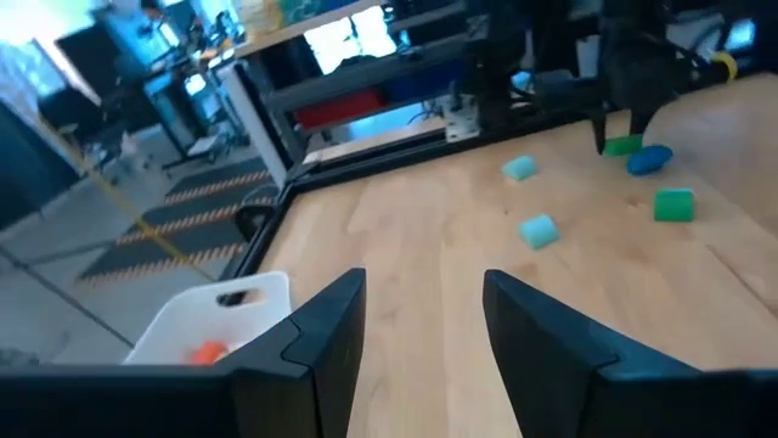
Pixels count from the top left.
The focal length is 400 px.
The sideways direction that takes the gripper away from the blue block at x=539, y=231 is left.
On the horizontal axis of the image, the gripper is positioned relative to the green block at x=674, y=200 on the left.
